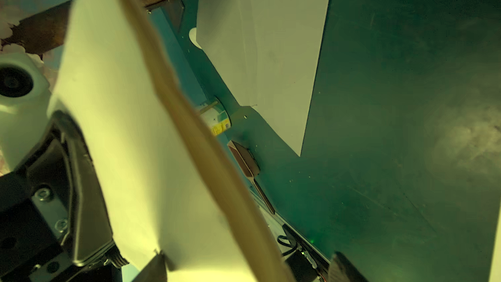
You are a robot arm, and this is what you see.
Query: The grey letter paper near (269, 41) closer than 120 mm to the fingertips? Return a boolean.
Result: false
